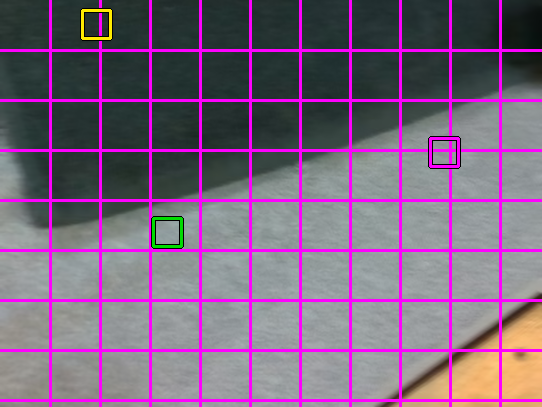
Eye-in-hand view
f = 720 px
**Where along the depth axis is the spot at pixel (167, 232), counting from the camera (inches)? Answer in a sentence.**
From where the picture was taken, the spot at pixel (167, 232) is about 12.9 inches away.

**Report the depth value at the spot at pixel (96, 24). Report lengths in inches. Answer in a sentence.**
Relative to the camera, the spot at pixel (96, 24) sits at a depth of 12.9 inches.

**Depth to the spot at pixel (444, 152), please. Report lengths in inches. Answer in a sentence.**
Relative to the camera, the spot at pixel (444, 152) sits at a depth of 15.3 inches.

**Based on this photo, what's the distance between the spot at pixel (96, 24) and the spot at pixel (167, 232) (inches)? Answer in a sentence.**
Going straight from the spot at pixel (96, 24) to the spot at pixel (167, 232) covers 3.9 inches.

